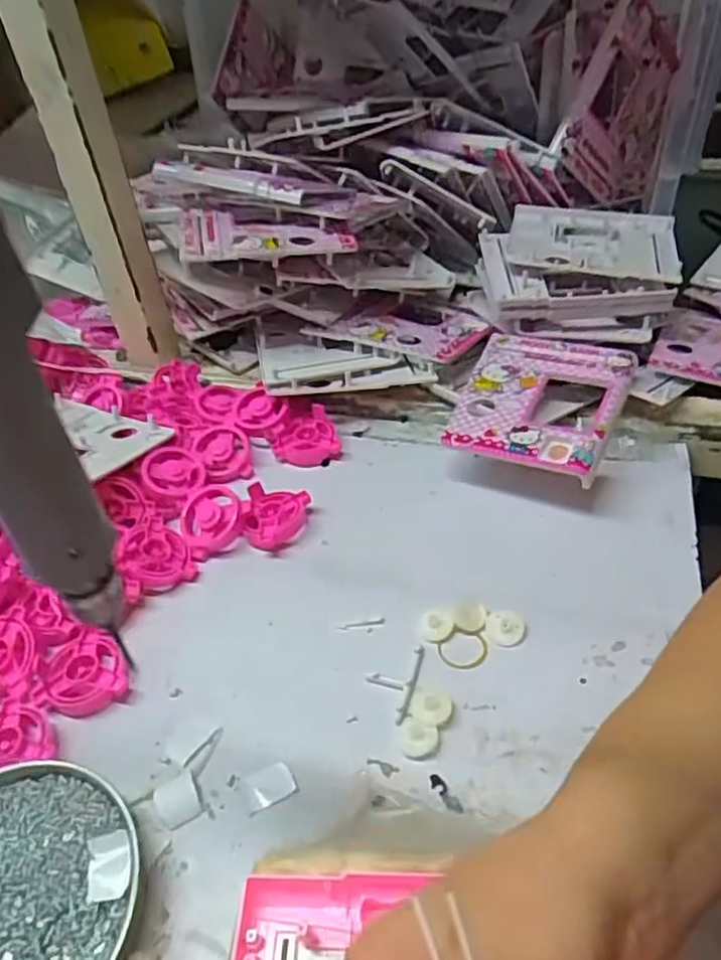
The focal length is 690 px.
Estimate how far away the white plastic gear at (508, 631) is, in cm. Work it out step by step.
Opposite edges: (485, 629), (526, 629)
True size ≈ 2.6 cm
Apparent size = 526 − 485 = 41 px
Depth = focal length × true size ÷ apparent size = 690 × 2.6 ÷ 41 = 43.8 cm
